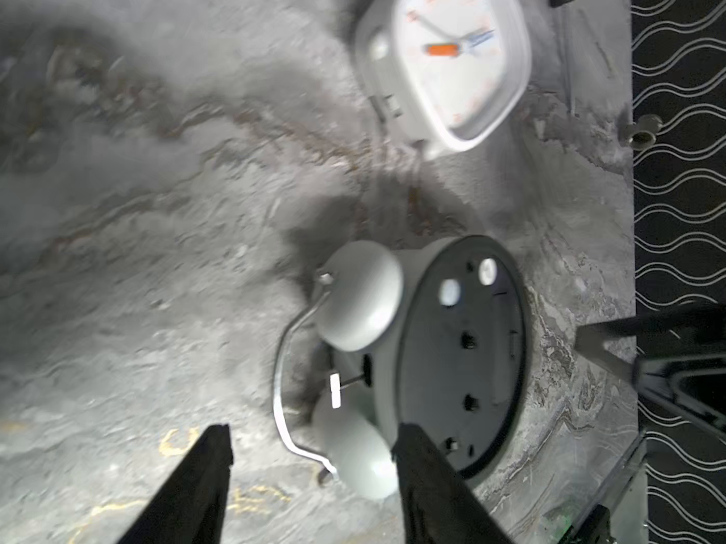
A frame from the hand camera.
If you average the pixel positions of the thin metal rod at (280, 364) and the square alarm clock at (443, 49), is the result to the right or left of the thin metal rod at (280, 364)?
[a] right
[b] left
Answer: [a]
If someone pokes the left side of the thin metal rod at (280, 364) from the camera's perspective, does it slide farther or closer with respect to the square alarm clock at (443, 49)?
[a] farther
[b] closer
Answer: [b]
